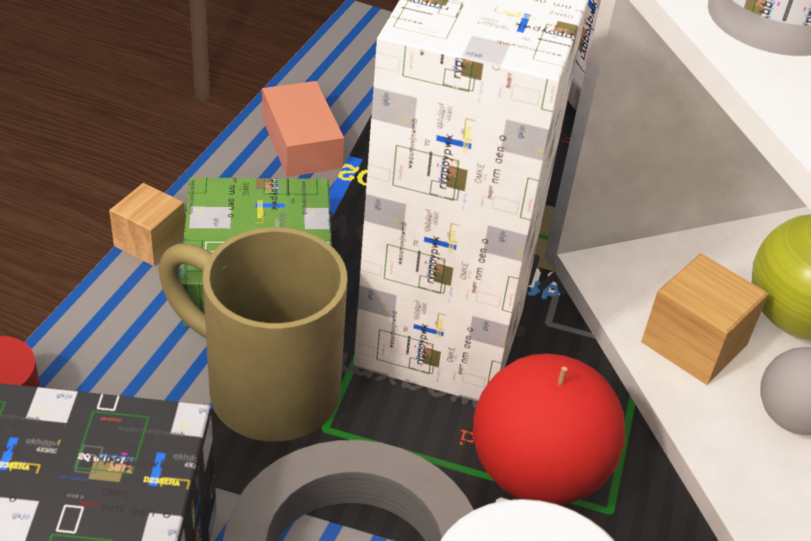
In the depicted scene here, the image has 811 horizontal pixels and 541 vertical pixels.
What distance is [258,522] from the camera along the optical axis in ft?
1.657

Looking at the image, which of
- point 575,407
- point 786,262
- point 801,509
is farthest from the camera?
point 786,262

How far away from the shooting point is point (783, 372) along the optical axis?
560mm

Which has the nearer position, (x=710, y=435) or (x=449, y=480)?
(x=449, y=480)

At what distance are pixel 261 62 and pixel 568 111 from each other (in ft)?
5.294

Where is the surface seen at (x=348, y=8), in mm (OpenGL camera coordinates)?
(-41, 190, -850)

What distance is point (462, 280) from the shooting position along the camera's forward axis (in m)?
0.540

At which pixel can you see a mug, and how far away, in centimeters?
(261, 358), 52.5 centimeters

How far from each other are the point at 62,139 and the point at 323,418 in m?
1.655

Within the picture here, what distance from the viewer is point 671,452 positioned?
1.883 feet

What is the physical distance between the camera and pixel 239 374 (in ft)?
1.760

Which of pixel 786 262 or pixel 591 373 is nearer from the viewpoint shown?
pixel 591 373

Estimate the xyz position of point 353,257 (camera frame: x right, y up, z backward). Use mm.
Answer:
(-29, 7, -663)

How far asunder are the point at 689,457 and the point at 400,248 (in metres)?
0.174

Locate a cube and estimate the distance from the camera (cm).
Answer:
[704,318], 57.6 cm

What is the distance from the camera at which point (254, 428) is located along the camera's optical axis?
56.1 cm

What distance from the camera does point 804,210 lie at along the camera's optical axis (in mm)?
705

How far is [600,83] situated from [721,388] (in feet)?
0.547

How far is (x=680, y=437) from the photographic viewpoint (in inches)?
22.53
